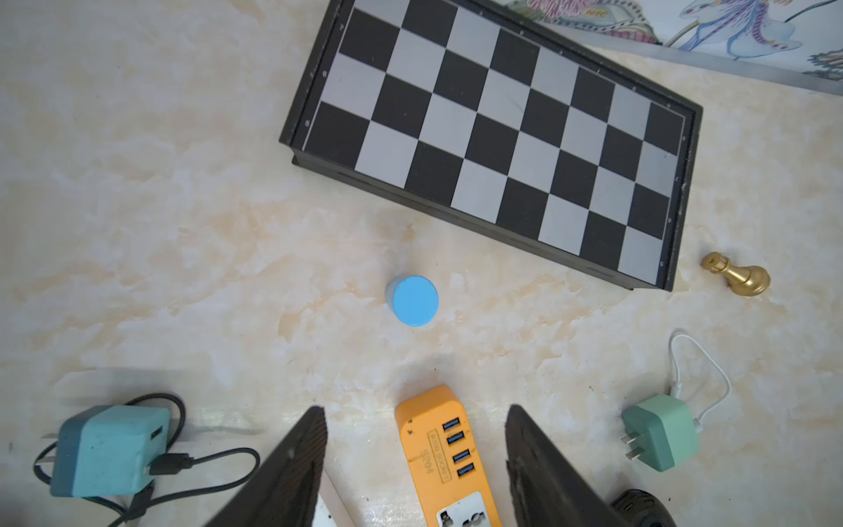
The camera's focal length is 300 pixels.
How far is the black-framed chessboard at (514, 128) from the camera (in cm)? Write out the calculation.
True size ≈ 31.4 cm
Opposite edges: (312, 52), (687, 193)
Size in the image = √((687 - 312)² + (193 - 52)²) = 401 px
Depth = focal length × true size / size in the image = 300 × 31.4 / 401 = 23.5 cm
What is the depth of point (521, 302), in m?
0.258
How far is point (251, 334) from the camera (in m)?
0.218
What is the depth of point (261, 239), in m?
0.224
